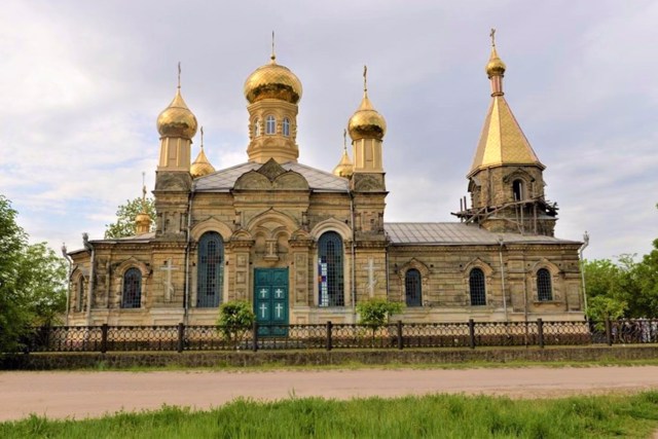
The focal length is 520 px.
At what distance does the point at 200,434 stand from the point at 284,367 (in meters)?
8.80

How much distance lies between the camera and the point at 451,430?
5480 mm

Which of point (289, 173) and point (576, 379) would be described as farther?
point (289, 173)

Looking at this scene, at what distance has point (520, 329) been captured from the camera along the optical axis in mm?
21781

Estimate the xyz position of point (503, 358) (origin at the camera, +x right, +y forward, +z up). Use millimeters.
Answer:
(5032, 14992, -4008)

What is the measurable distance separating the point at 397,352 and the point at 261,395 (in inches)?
260

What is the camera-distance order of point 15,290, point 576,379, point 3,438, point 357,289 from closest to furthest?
point 3,438 → point 576,379 → point 15,290 → point 357,289

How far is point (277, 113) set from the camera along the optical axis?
26.7 metres

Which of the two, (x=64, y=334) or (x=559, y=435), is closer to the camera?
(x=559, y=435)

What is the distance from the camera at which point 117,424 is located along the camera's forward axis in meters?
6.08

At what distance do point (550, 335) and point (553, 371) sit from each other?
260 inches

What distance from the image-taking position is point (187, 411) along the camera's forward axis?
669 centimetres

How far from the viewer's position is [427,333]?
21.2 meters

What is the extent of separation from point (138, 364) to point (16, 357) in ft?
10.6

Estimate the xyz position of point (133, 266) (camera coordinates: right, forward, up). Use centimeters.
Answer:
(-828, 2195, -200)

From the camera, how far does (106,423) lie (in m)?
6.02

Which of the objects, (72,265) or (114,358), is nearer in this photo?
(114,358)

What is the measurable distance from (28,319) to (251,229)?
8870mm

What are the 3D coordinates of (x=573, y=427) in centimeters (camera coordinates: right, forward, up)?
(283, 602, -241)

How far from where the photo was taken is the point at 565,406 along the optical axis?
7.04 meters

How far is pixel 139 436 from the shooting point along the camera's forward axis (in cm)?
532

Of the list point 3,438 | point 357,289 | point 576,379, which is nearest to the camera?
point 3,438

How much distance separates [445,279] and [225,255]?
988cm
